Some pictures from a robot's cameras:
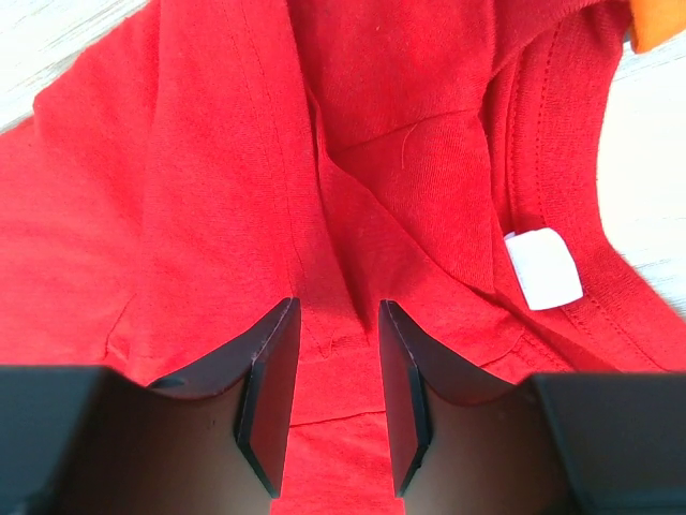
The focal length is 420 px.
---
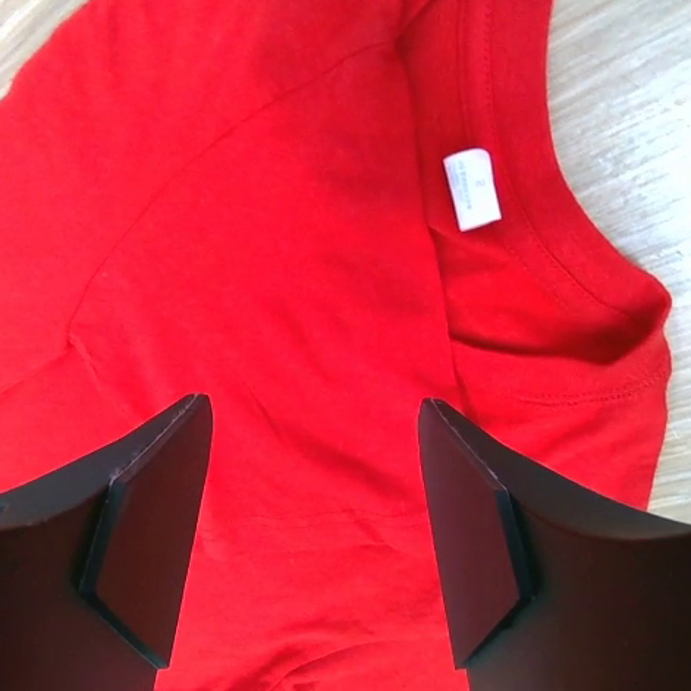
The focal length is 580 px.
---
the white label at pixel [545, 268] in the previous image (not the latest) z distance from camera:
0.135 meters.
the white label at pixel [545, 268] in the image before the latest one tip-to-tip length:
0.026 meters.
